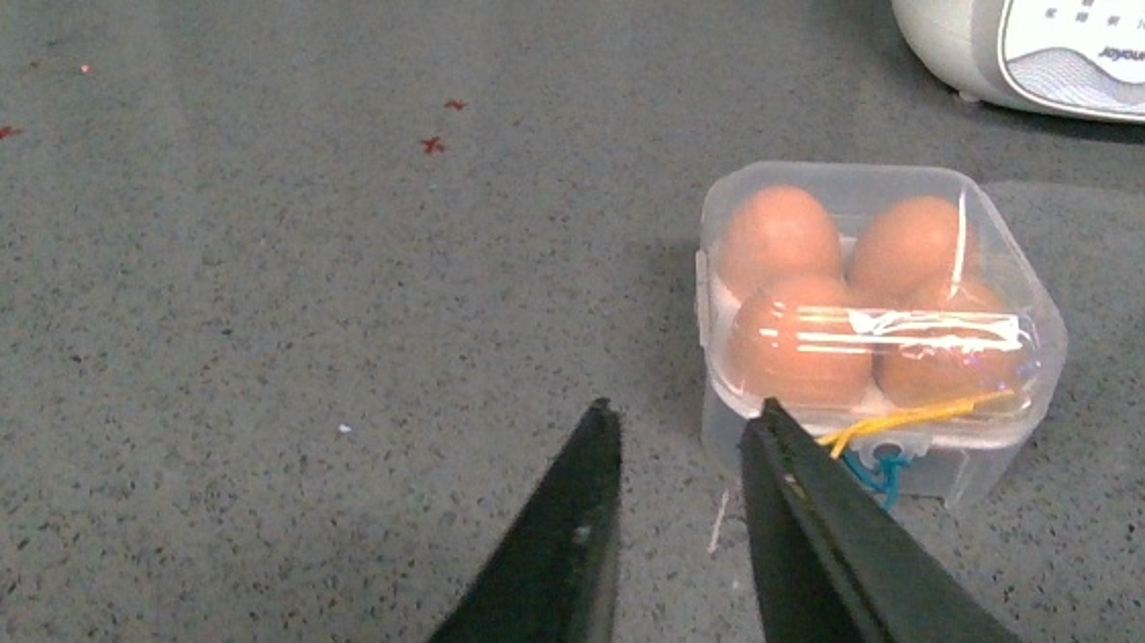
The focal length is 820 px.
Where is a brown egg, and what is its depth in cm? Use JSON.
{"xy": [797, 352], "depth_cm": 22.4}
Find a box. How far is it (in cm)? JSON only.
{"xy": [911, 335], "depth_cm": 22.3}
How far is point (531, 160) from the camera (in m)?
0.41
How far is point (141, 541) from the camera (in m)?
0.22
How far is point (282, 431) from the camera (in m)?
0.26
